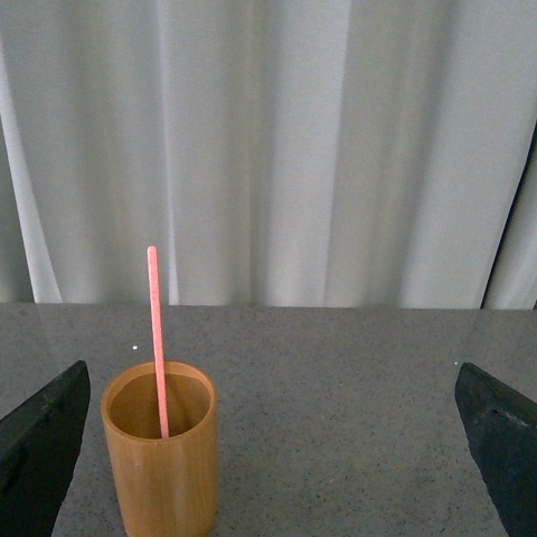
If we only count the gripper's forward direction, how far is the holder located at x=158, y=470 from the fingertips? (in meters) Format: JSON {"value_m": 0.110}
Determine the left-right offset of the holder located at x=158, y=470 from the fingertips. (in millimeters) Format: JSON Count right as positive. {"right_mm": -54}
